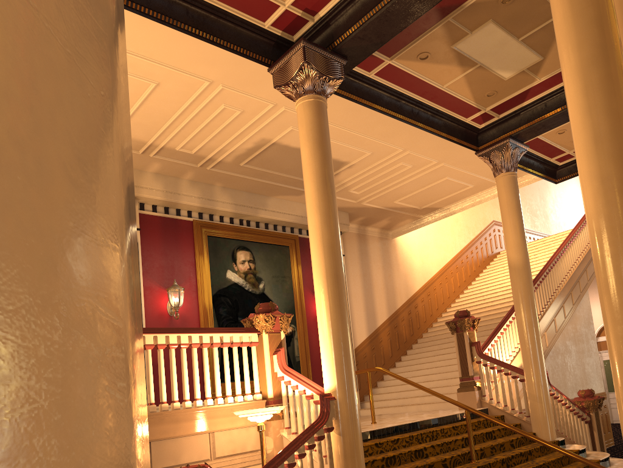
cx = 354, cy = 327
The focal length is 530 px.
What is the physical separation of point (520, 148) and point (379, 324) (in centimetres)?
593

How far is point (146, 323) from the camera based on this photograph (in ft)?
30.3

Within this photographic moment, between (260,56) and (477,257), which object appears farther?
(477,257)

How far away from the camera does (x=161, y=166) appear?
9153mm

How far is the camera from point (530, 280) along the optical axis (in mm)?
8677

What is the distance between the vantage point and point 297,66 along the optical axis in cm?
581

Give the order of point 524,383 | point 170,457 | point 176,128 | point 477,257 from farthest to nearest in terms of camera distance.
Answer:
point 477,257
point 524,383
point 176,128
point 170,457

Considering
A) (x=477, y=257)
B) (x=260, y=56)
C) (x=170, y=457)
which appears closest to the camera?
(x=170, y=457)

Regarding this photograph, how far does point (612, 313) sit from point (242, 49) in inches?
195

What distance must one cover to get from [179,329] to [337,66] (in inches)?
136

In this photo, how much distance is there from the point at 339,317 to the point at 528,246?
13.4 metres

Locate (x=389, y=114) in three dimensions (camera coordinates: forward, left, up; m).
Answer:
(7.56, -0.47, 3.05)

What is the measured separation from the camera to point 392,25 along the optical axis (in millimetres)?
5687

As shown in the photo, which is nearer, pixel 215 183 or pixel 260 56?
pixel 260 56

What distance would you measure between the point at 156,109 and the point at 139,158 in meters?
1.56

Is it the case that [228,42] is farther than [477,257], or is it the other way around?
[477,257]

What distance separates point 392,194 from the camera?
1175cm

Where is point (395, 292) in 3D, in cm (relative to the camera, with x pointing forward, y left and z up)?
(1428, -112, 96)

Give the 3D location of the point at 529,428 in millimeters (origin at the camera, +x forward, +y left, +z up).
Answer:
(8631, -2902, -1624)

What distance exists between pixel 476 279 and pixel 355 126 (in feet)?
31.2

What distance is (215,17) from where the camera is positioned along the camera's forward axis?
5.60 m

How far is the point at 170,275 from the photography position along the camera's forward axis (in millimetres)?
9672

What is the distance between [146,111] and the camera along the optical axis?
7.45 m
